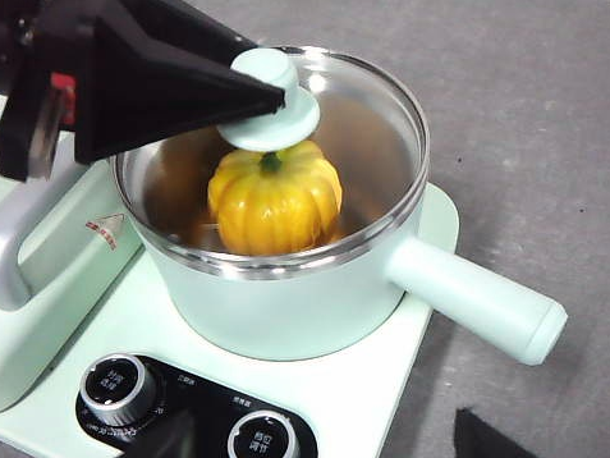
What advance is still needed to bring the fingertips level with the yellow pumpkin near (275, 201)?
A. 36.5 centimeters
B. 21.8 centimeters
B
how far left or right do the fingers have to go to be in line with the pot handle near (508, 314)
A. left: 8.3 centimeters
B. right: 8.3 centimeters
B
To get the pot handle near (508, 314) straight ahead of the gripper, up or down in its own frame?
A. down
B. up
A
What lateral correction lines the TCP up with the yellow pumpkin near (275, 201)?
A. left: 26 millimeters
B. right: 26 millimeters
A
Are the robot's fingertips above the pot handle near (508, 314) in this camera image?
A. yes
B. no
B
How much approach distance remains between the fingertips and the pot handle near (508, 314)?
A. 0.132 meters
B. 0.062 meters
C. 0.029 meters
A
